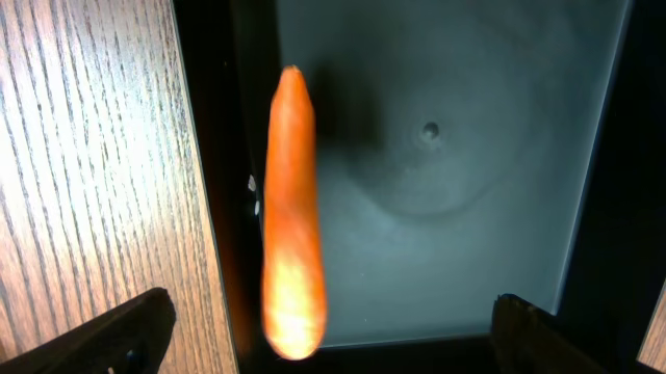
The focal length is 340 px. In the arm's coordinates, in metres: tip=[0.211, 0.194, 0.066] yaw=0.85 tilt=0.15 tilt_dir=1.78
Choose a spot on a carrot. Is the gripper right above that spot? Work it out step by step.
Carrot: at (292, 285)
Spot straight below the gripper: (321, 231)
Offset right in the image ≈ -0.012 m
Offset up in the image ≈ -0.023 m
Image right, in the arm's axes = (cos(yaw), sin(yaw)) = (cos(0.85), sin(0.85)) = (0.660, 0.751)
Image up, in the arm's axes = (-sin(yaw), cos(yaw)) = (-0.751, 0.660)
Move = offset right × image right + offset up × image up = -0.012 × (0.660, 0.751) + (-0.023) × (-0.751, 0.660) = (0.009, -0.024) m
Target = tip + move = (0.211, 0.194) + (0.009, -0.024) = (0.220, 0.170) m
Length of the move = √(0.009² + (-0.024)²) = 0.026 m
Lined up (within 0.02 m)? 0.026 ≥ 0.02, so no
